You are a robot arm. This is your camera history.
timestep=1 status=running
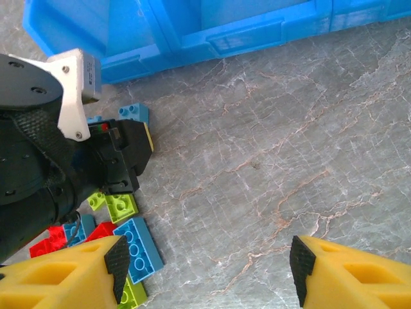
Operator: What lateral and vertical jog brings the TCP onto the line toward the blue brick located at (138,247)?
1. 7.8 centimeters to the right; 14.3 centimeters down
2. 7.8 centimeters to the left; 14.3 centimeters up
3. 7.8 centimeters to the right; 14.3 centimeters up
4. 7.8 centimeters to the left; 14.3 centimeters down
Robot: 4
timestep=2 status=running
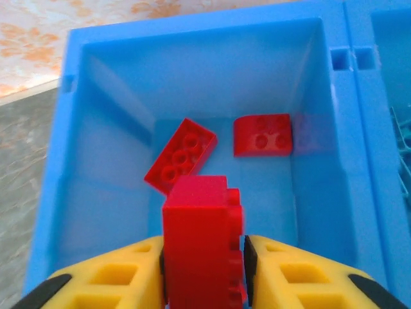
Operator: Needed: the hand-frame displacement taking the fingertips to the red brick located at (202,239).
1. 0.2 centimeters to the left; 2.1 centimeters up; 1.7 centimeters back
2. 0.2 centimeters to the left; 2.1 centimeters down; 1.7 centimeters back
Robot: 1
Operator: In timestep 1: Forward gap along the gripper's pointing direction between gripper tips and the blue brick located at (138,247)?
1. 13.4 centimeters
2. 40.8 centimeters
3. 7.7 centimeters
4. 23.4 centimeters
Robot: 1
